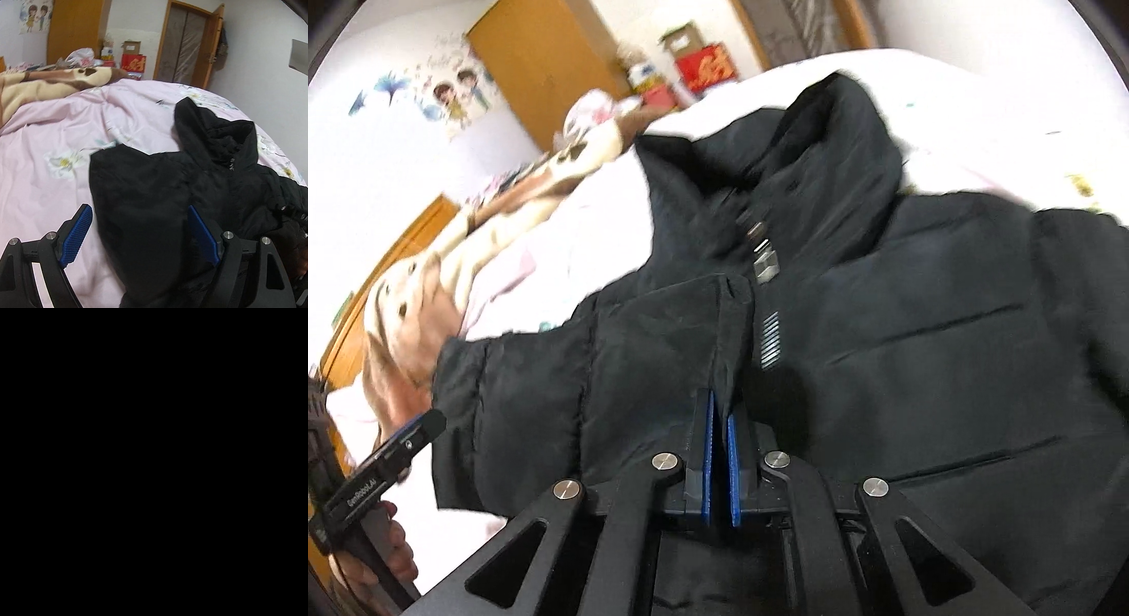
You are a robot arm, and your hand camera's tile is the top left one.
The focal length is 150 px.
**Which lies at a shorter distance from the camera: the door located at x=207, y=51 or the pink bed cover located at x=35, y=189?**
The pink bed cover.

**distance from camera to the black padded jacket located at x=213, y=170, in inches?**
12.1 inches.

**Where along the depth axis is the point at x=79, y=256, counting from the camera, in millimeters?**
156 millimeters.

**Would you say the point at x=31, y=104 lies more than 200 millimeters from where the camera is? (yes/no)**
Yes.

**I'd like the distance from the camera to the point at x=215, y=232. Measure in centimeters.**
7.2 centimeters.

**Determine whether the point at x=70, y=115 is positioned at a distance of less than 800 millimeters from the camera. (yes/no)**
Yes.

